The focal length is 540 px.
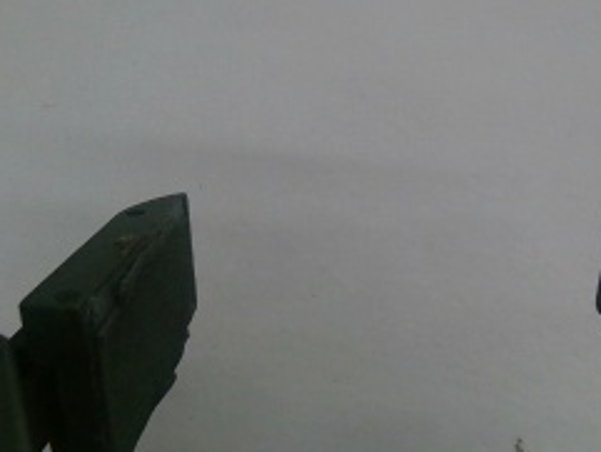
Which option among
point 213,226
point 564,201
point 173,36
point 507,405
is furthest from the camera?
point 173,36

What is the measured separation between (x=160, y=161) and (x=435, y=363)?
4.09 inches

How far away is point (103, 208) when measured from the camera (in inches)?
6.44

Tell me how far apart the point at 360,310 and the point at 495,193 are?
0.068 m

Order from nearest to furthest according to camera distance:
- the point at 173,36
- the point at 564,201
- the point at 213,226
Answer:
the point at 213,226, the point at 564,201, the point at 173,36

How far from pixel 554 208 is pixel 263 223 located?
10.2cm

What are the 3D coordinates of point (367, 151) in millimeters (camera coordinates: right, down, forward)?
(24, -26, 188)

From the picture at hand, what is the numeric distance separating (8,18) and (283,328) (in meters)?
0.153

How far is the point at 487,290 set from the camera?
0.163 meters

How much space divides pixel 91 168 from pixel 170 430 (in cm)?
8.4

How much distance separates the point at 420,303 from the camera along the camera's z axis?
158 millimetres

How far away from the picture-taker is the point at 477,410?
0.468 ft

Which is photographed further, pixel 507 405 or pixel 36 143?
pixel 36 143

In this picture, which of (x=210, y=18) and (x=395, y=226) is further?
(x=210, y=18)

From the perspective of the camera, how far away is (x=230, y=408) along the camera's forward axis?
136mm

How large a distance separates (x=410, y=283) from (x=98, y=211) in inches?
3.71

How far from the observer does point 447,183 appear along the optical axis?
0.184 m

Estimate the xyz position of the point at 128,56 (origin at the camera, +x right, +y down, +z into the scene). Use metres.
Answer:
(-0.061, -0.061, 0.199)

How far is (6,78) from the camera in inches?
7.33

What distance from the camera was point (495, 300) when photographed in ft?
0.529

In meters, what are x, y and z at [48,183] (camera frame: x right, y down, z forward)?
(-0.074, -0.013, 0.166)

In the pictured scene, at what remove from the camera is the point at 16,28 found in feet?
0.654

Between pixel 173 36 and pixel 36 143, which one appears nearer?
pixel 36 143
